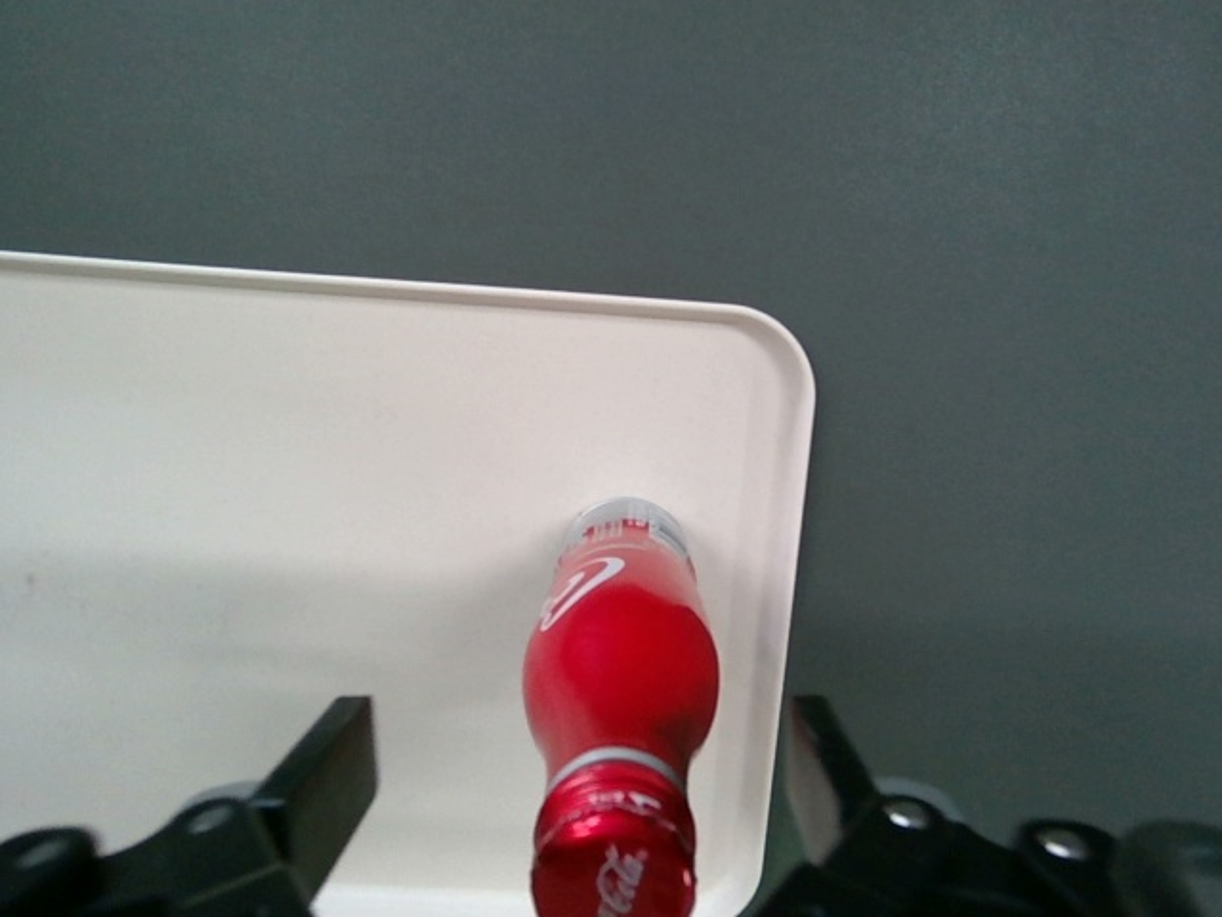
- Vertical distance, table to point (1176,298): 0 mm
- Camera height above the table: 290 mm
